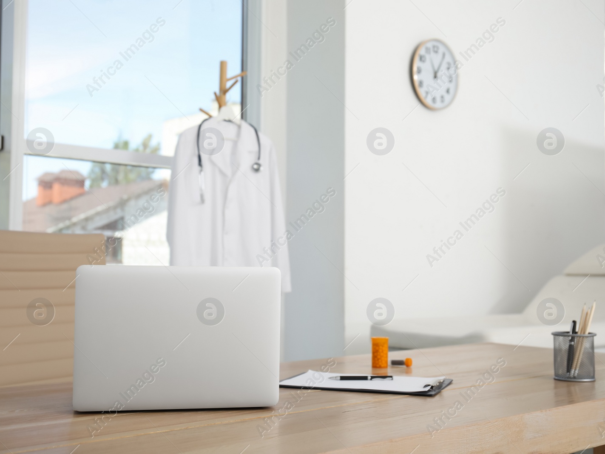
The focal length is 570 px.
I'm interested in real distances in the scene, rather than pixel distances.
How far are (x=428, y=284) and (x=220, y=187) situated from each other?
126 centimetres

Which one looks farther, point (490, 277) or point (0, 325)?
point (490, 277)

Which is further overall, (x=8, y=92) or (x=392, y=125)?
(x=392, y=125)

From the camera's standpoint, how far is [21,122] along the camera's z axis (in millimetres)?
2344

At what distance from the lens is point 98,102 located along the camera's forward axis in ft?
8.49

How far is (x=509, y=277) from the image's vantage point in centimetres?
354

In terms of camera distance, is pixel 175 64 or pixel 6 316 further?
pixel 175 64

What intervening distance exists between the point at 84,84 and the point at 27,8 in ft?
1.21

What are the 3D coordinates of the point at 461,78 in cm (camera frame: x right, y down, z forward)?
(91, -85, 326)

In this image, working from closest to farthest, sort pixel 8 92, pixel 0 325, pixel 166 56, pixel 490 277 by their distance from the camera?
pixel 0 325
pixel 8 92
pixel 166 56
pixel 490 277

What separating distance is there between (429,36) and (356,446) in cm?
285

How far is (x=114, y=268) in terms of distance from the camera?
818 mm

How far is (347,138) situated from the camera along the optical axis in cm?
277

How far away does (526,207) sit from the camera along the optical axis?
3.67m

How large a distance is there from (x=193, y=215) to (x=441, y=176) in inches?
56.6

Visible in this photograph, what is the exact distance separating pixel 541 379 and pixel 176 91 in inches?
88.8

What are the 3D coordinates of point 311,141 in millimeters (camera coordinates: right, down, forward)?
(44, -446, 2958)

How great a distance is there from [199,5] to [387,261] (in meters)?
1.65

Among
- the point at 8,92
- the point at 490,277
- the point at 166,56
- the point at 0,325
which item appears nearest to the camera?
the point at 0,325

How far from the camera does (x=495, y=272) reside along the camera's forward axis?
3.46 m

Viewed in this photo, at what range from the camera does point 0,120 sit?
237 cm

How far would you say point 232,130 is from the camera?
265 cm

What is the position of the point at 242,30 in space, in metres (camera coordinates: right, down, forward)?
(-0.33, -1.08, 3.13)
